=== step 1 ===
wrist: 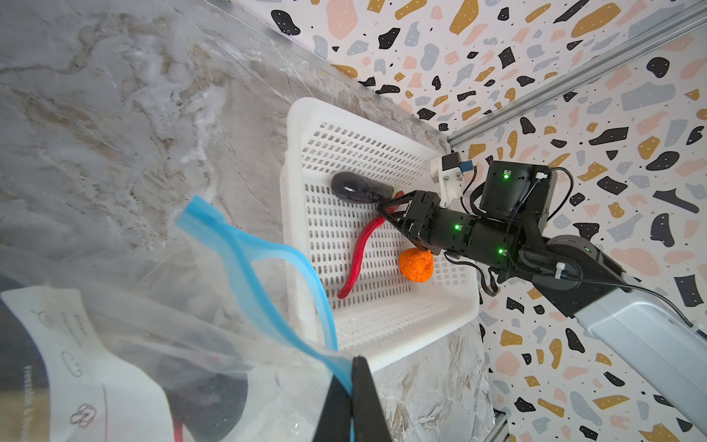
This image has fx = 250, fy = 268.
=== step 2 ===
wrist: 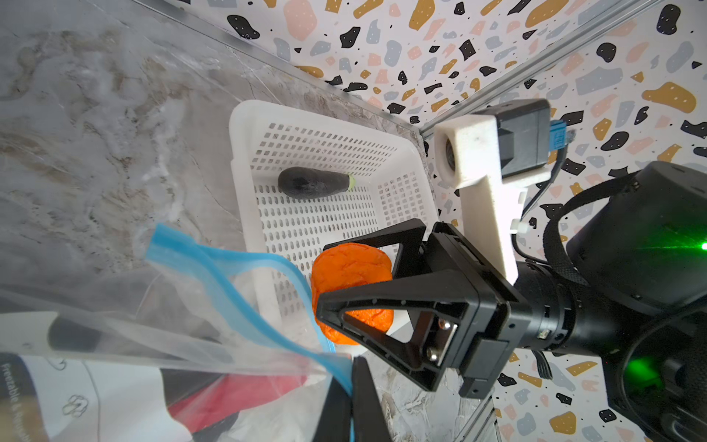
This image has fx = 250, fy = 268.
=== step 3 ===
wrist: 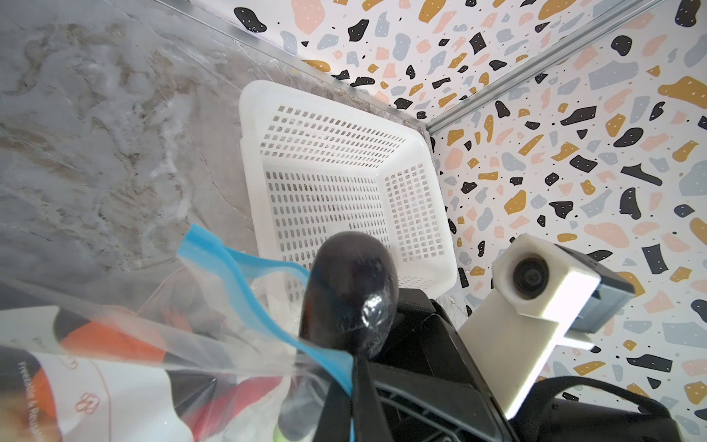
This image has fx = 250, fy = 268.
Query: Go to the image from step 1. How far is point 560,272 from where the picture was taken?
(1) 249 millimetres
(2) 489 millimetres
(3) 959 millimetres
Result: (1) 249 millimetres
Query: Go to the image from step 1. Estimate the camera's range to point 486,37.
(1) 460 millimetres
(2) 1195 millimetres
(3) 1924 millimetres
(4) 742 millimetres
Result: (1) 460 millimetres
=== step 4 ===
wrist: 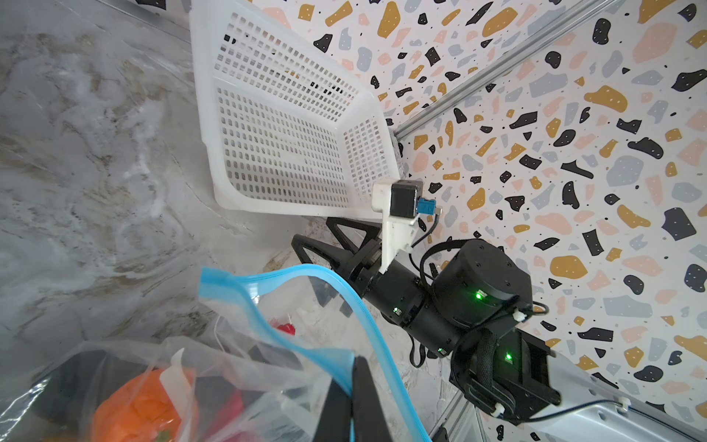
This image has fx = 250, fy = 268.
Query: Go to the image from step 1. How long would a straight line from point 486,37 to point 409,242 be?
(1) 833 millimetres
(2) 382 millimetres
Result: (2) 382 millimetres
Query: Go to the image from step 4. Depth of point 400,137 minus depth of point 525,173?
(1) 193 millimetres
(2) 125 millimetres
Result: (1) 193 millimetres
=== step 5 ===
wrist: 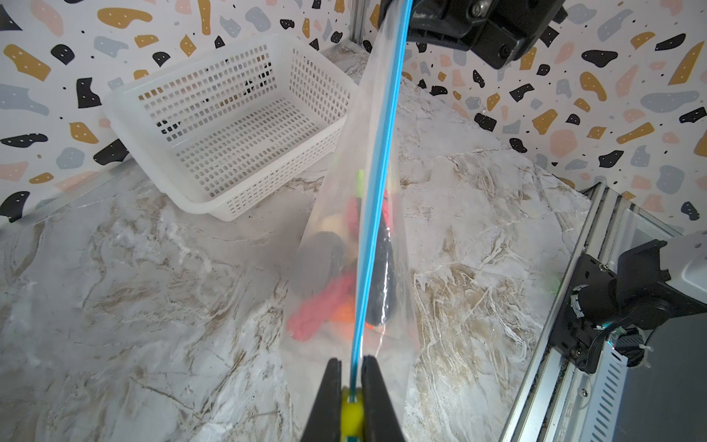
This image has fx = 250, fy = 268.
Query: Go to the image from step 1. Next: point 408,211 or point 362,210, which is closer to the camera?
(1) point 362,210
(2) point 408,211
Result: (2) point 408,211
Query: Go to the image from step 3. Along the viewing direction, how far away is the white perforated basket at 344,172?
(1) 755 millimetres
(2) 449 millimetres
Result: (2) 449 millimetres
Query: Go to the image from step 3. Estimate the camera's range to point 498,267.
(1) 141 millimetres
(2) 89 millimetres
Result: (1) 141 millimetres
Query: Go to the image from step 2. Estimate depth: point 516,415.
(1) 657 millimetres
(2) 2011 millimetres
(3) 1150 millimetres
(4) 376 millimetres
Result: (1) 657 millimetres
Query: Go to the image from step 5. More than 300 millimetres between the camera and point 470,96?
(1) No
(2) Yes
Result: (2) Yes
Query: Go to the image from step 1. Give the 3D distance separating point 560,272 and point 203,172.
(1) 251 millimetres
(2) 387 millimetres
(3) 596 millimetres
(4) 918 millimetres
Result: (2) 387 millimetres
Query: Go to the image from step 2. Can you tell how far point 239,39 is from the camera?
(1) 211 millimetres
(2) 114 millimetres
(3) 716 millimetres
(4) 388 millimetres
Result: (4) 388 millimetres
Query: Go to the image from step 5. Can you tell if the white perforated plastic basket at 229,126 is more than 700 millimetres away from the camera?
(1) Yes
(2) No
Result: (2) No
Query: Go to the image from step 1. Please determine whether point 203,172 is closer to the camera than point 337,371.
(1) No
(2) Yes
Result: (1) No
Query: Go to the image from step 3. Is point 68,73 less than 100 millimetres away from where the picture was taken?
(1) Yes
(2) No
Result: (2) No
